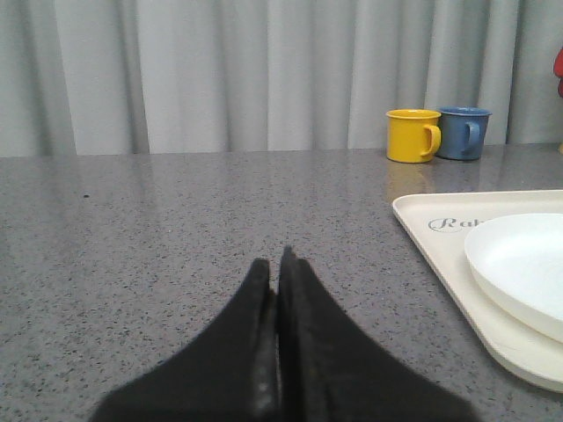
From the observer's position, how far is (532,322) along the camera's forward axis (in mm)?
254

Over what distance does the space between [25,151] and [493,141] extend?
778 mm

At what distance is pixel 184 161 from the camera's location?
0.680 meters

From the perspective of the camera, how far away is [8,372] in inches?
9.36

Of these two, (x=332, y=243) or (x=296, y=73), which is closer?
(x=332, y=243)

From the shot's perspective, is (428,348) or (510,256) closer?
(428,348)

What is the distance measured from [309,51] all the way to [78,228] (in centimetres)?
43.4

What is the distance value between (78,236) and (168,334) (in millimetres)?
194

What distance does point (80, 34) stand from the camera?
65.1 cm

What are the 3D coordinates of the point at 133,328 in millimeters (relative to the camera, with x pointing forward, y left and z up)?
(272, 93, -86)

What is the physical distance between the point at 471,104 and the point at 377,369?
2.533 feet

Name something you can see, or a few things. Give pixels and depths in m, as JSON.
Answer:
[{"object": "tray", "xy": [440, 255], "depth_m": 0.350}]

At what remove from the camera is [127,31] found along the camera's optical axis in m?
0.667

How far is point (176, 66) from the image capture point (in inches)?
26.45

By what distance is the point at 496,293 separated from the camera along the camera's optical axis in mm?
273

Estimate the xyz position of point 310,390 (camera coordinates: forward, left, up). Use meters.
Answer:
(0.067, -0.004, -0.031)

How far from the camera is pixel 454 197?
455 millimetres
